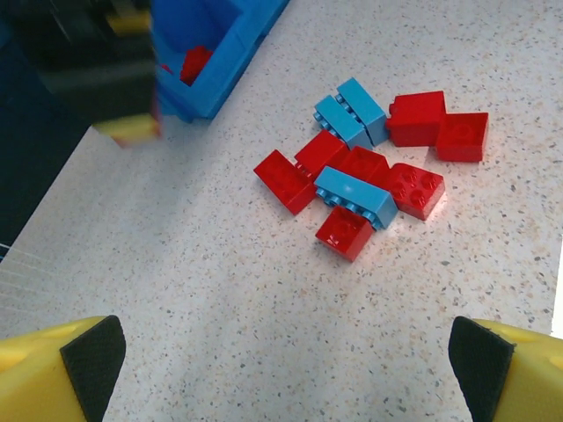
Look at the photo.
Operator: If the red lego at (417, 113) were knocked straight sideways toward the farther of the photo's left and right edges, which edge would it head for, right or left?
Robot: left
Operator: To move the view from the blue brick at (340, 189) over to the small square red plastic brick at (462, 138), should the camera pan right or left?
Robot: right
Operator: If the small square red plastic brick at (462, 138) is struck on the side facing away from the blue brick at (340, 189), which way does it get knocked from the camera's view, left or right?
Robot: left
